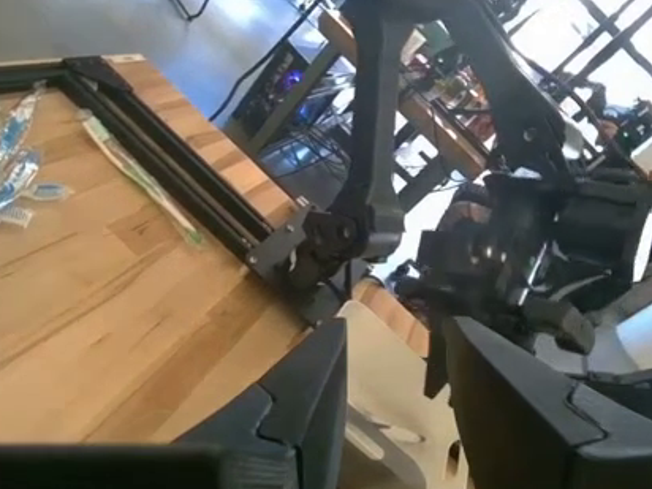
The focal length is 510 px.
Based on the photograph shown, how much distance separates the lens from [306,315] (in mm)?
610

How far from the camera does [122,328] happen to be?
0.463 meters

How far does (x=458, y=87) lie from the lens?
184.8cm

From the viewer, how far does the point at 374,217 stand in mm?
540

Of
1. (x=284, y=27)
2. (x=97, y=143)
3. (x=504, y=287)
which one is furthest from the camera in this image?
(x=284, y=27)

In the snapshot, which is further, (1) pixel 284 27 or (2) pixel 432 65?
(1) pixel 284 27

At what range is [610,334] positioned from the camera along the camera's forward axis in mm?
3969

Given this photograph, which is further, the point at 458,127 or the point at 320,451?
the point at 458,127

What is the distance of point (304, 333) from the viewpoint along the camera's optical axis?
603 millimetres

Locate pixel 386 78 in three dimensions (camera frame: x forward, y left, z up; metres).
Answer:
(0.547, -0.066, 0.179)

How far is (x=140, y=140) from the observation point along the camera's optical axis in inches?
24.85

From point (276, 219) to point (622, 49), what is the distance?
3.808m

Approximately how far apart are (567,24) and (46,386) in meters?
3.980

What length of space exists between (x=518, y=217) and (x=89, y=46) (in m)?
2.279

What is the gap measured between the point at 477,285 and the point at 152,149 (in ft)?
1.406

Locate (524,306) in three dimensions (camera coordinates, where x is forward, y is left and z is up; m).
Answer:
(0.381, -0.151, -0.047)

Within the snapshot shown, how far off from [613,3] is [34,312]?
407.4cm

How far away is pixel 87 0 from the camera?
2444mm

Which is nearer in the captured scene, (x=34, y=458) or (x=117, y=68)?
(x=34, y=458)

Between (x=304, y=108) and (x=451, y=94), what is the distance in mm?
821

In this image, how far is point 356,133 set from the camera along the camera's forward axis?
1.849ft

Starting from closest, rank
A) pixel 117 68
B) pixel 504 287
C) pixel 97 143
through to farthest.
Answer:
1. pixel 504 287
2. pixel 97 143
3. pixel 117 68

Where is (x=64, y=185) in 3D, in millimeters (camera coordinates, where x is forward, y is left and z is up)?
(525, 260, 58)
